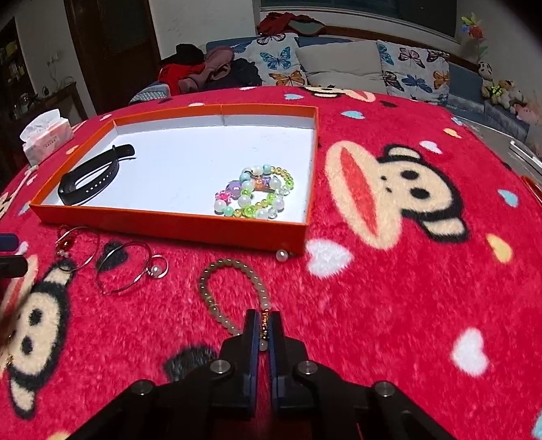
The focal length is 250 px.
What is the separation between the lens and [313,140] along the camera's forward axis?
0.884 feet

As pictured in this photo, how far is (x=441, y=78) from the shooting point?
52.00 inches

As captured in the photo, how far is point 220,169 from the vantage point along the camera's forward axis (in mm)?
236

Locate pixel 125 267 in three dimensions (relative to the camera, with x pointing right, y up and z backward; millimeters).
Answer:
(-109, -33, -163)

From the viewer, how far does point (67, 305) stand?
13.5 centimetres

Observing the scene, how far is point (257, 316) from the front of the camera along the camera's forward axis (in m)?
0.11

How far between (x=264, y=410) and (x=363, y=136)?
287 mm

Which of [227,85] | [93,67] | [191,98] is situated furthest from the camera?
[93,67]

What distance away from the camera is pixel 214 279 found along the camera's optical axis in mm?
155

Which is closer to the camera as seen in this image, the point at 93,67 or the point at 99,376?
the point at 99,376

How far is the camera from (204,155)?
0.842 feet

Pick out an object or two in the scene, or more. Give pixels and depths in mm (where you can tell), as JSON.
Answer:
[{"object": "colourful bead bracelet", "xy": [256, 193]}, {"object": "tissue pack", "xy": [46, 134]}, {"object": "black wristband", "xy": [91, 178]}, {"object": "pale bead bracelet", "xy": [230, 295]}, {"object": "red charm", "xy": [79, 248], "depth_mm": 177}, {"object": "loose pearl", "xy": [282, 256], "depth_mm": 160}]

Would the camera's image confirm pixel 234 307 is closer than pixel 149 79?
Yes

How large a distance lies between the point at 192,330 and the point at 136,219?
0.301 ft

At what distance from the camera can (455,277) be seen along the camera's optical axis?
138 mm

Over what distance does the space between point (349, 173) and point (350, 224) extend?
0.07m

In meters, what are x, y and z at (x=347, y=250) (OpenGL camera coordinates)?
(0.052, -0.020, -0.166)

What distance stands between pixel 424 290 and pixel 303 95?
362 millimetres
